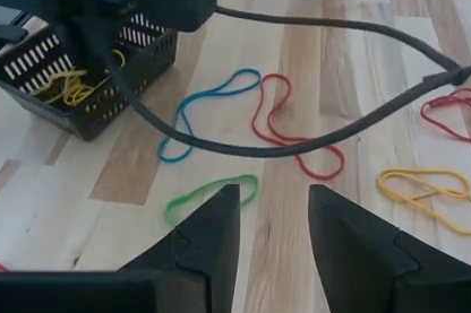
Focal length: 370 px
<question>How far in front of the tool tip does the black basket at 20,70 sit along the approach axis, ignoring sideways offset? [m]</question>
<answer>approx. 0.239 m</answer>
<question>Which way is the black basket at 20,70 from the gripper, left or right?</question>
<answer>left</answer>
